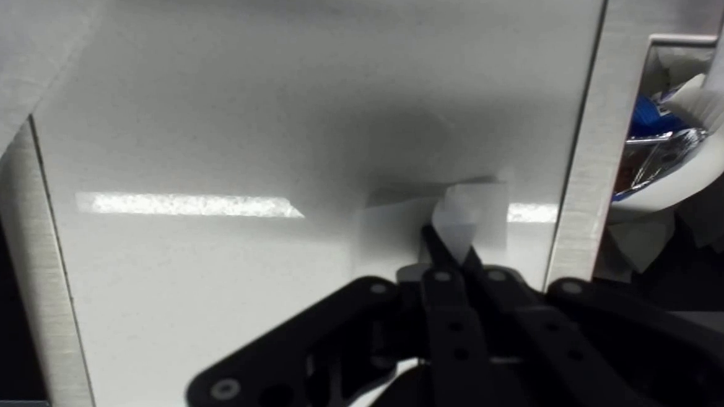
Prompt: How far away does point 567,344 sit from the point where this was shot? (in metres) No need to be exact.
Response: 0.09 m

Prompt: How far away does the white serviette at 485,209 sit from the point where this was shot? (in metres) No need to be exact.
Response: 0.17 m

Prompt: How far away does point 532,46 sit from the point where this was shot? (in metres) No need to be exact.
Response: 0.15 m

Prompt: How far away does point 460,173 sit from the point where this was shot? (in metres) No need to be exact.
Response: 0.16 m

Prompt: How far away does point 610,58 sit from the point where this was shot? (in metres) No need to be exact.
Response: 0.15 m

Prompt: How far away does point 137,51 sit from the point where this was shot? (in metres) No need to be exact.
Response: 0.14 m

